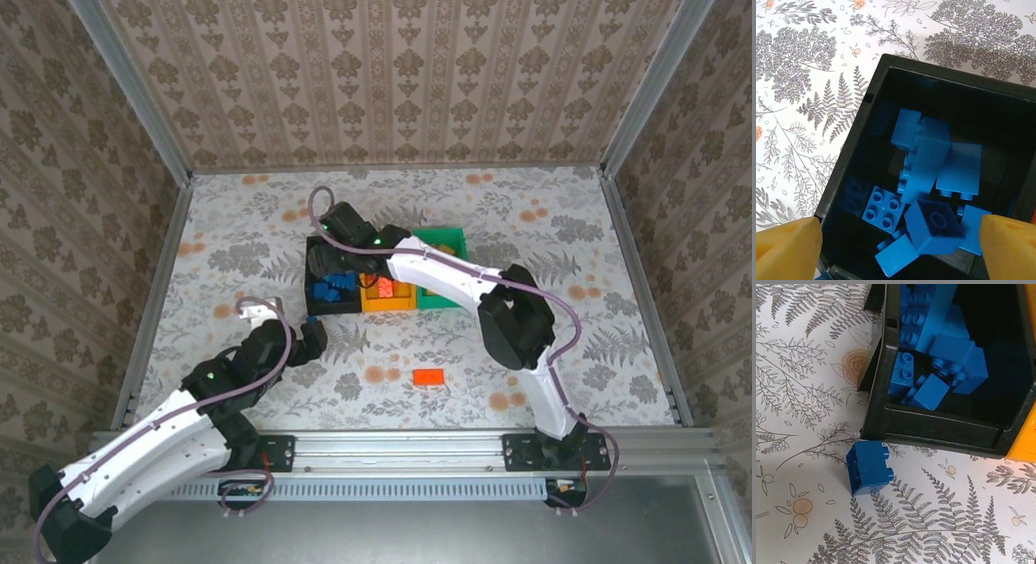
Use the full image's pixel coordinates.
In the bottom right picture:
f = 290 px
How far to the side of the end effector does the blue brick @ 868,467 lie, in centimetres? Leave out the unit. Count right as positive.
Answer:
-1.4
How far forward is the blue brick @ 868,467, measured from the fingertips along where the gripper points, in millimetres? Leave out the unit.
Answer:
99
